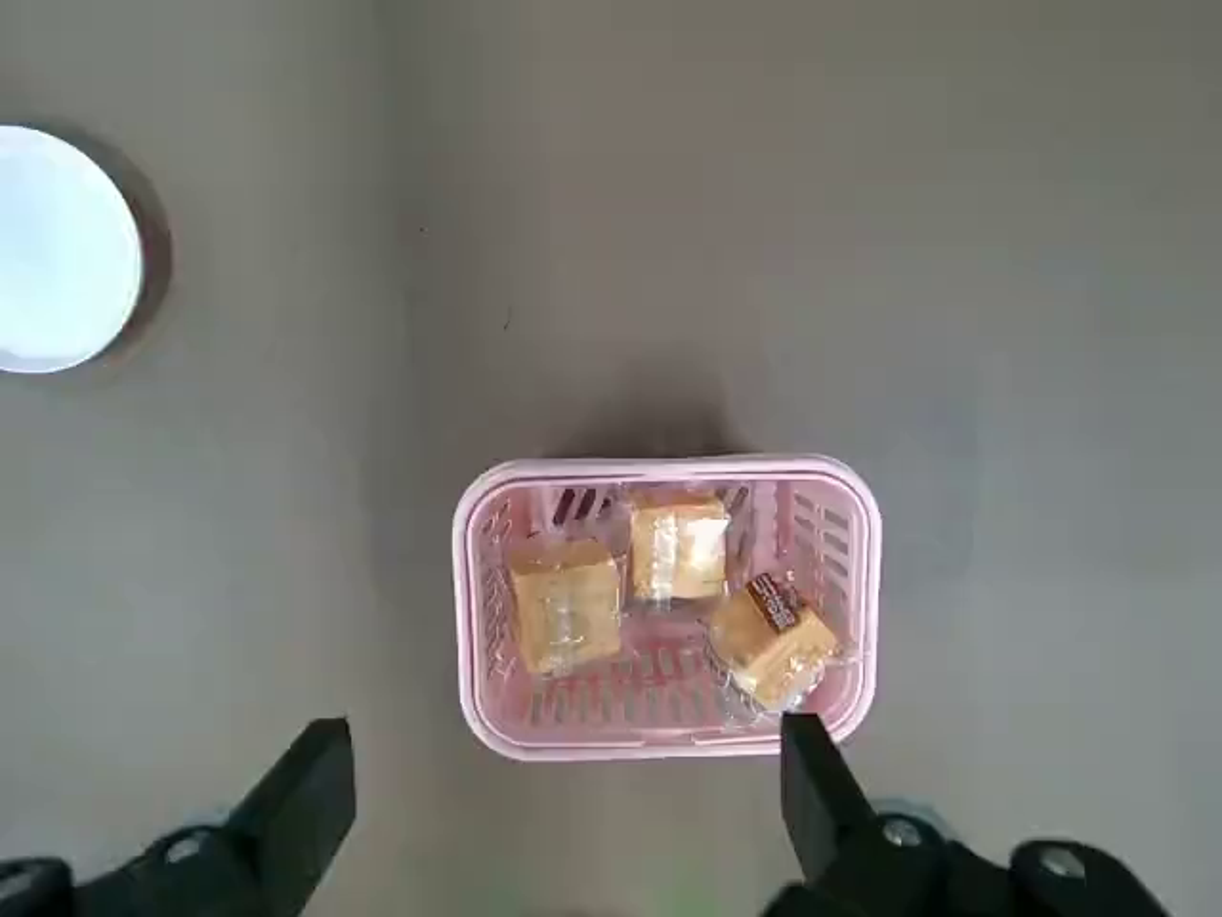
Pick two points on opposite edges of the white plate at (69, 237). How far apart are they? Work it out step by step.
True size ≈ 16.5 cm
Opposite edges: (71, 146), (71, 365)
Apparent size = 365 - 146 = 219 px
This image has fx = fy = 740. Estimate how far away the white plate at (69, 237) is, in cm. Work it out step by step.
Distance from the camera = focal length * true size / apparent size = 740 * 16.5 / 219 = 55.8 cm
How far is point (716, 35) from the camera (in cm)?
56.1
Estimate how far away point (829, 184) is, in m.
0.578
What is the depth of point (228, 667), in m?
0.629
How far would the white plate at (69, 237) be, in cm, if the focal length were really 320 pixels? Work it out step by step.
Distance from the camera = focal length * true size / apparent size = 320 * 16.5 / 219 = 24.1 cm
